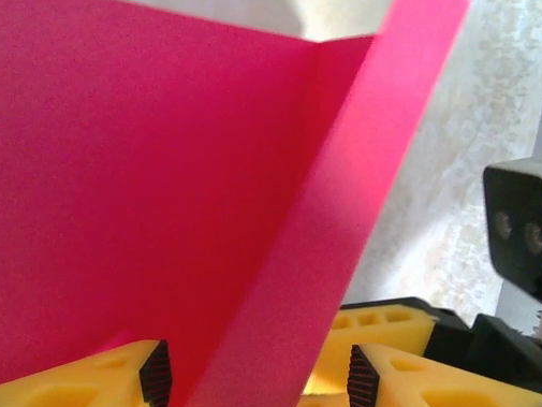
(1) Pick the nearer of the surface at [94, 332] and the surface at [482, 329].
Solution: The surface at [94, 332].
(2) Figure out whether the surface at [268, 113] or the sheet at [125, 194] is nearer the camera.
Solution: The sheet at [125, 194].
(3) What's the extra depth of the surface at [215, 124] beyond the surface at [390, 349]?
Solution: 0.025m.
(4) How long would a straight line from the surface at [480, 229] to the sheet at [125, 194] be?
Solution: 0.354m.
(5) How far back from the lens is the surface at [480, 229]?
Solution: 0.374m.
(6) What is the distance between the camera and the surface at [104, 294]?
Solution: 0.096m.
